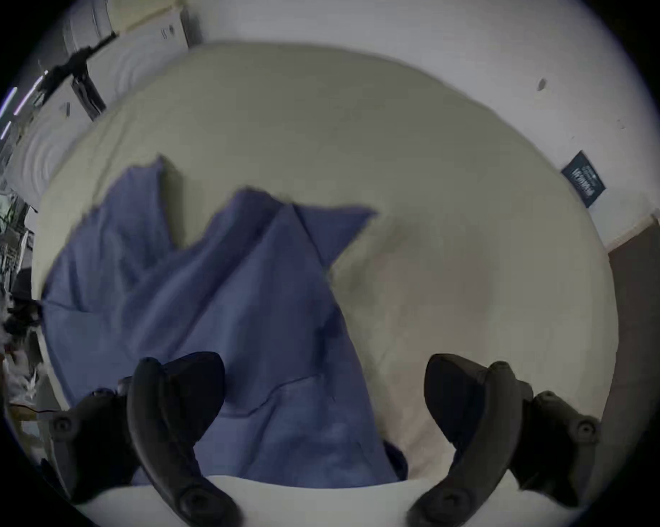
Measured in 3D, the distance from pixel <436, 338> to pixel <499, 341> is seven centimetres.
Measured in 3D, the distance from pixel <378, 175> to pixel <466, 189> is eleven centimetres.
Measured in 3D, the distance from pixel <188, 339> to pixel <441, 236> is twenty-four centimetres.
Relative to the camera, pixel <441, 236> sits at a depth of seventeen centimetres.
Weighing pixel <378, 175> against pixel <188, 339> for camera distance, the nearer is pixel <188, 339>.
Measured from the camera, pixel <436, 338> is fourteen centimetres away.
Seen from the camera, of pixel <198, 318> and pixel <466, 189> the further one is pixel <466, 189>.
